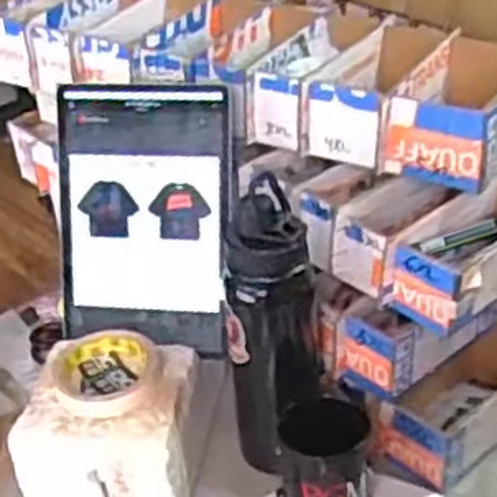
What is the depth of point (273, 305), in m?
0.814
